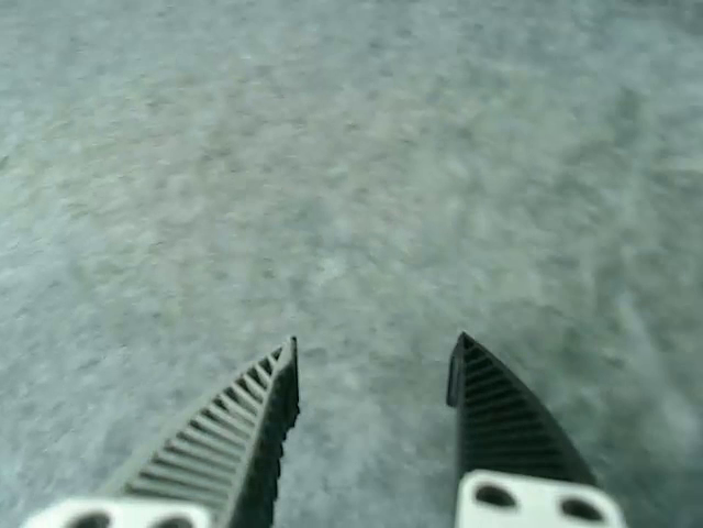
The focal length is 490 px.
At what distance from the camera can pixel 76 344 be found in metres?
0.212

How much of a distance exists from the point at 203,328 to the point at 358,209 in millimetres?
76

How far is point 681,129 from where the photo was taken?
0.169m

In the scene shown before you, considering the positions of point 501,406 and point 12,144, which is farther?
point 12,144

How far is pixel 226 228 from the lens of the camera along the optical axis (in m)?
0.210

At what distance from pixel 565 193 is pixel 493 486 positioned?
125mm

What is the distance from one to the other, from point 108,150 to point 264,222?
110mm

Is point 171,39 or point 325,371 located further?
point 171,39

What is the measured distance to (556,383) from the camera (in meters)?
0.151

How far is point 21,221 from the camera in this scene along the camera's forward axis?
0.255 m

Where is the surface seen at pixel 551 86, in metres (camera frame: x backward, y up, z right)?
(-0.191, 0.068, 0.077)

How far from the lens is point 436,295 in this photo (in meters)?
0.171

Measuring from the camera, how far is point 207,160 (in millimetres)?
230

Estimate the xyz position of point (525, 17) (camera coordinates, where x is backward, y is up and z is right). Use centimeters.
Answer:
(-20.9, 10.4, 7.3)

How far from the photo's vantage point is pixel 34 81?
30.4 cm

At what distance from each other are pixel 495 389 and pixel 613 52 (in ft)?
0.507

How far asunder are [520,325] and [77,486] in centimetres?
17.0

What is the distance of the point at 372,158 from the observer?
0.663ft

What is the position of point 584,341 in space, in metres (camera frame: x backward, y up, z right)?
(-0.152, -0.024, 0.071)

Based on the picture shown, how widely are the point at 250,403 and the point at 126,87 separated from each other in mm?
236

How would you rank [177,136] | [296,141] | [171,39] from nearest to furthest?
[296,141]
[177,136]
[171,39]

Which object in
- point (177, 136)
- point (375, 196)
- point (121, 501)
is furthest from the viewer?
point (177, 136)

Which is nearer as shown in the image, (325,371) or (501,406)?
(501,406)
